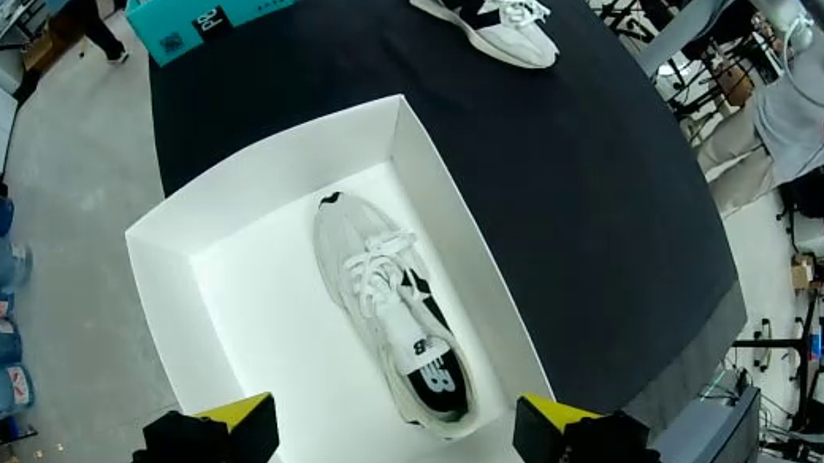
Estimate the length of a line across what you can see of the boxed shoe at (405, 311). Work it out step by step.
Real span ~ 8.5 cm
Endpoints: (357, 331), (435, 299)
Span in pixels = sqrt((435 - 357)**2 + (331 - 299)**2) = 84 px
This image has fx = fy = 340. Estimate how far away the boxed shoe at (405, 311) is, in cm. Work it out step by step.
Distance from the camera = focal length * real span / span in pixels = 340 * 8.5 / 84 = 34.4 cm
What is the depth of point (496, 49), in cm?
43.7
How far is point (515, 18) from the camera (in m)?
0.40
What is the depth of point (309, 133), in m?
0.29
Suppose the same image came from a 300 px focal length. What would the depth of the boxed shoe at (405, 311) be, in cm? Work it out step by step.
Distance from the camera = focal length * real span / span in pixels = 300 * 8.5 / 84 = 30.4 cm
